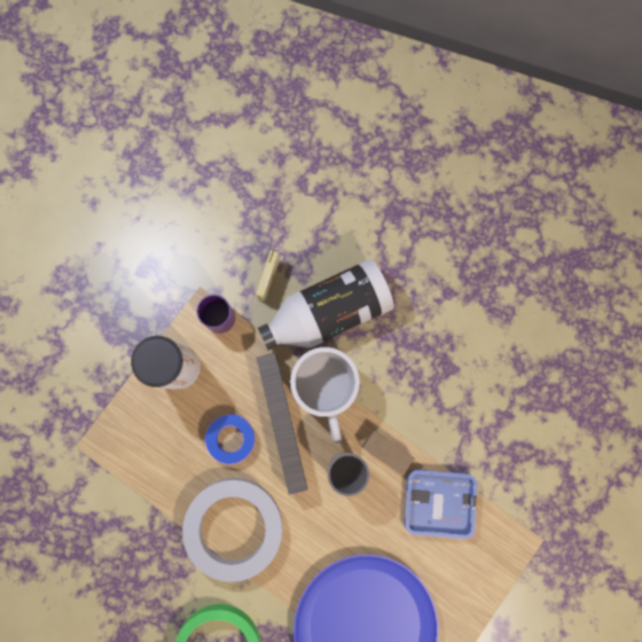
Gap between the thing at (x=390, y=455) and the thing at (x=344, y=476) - 13 millimeters
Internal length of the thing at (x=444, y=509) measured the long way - 73 millimeters
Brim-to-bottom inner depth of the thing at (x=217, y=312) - 64 millimeters
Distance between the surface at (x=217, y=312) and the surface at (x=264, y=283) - 75 millimeters
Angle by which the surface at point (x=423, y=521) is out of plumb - 90 deg
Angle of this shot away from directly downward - 7 deg
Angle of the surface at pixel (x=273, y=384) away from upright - 90 deg
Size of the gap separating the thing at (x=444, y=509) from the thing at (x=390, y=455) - 7 millimeters
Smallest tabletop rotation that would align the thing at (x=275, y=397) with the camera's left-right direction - 76 deg
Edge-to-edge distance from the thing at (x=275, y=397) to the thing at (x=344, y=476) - 26 millimeters
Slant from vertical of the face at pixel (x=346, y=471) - 90 deg
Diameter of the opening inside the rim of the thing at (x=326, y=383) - 67 millimeters
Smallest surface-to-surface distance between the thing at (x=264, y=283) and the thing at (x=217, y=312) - 32 millimeters
